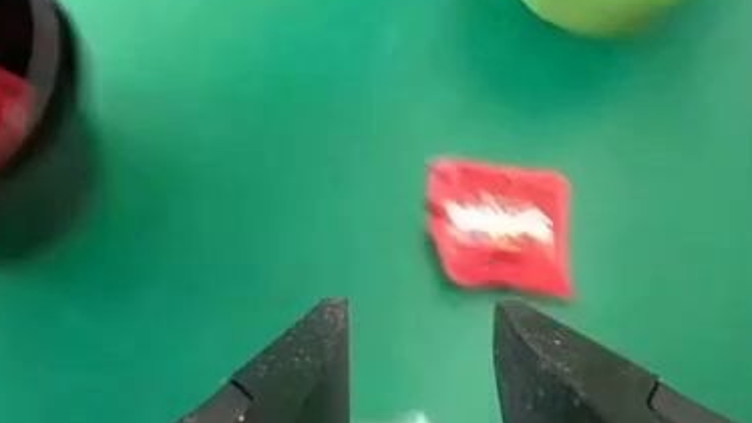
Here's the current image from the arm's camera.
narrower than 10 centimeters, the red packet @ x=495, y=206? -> yes
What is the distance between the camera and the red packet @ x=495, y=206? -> The z-distance from the camera to the red packet @ x=495, y=206 is 363 millimeters.
